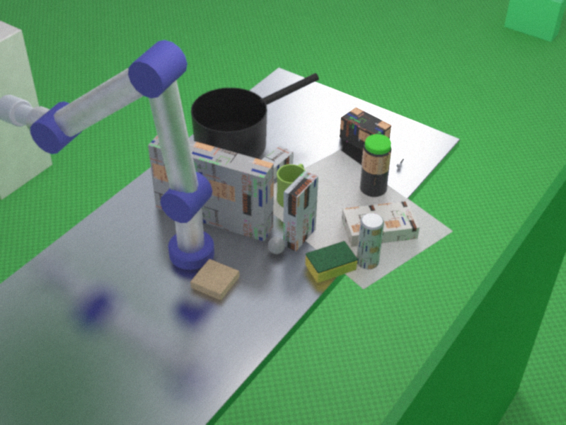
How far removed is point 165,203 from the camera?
179.7 centimetres

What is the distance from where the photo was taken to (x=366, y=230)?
1826 millimetres

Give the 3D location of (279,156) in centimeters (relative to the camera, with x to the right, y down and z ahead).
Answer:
(-0.8, -14.4, 214.9)

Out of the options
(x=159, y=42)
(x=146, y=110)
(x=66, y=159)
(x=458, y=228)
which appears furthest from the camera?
(x=146, y=110)

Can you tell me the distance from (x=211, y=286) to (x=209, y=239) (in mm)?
134

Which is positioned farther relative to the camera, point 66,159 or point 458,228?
point 66,159

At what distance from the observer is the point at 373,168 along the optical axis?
202.5 centimetres

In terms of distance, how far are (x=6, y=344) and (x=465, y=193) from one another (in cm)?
220.1

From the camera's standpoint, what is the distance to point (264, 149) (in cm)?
223.3

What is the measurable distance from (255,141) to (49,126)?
0.585 meters

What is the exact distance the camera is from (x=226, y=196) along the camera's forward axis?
1.928m

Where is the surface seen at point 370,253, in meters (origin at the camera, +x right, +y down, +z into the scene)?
(0.197, 0.092, 1.869)

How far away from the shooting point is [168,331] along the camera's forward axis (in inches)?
69.83

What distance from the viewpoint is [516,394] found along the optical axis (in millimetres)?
2725

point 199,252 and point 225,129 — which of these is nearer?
point 199,252

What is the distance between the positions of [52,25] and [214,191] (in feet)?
9.361

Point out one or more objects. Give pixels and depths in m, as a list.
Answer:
- box (393,216): 1.988 m

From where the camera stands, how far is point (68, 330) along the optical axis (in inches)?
69.77
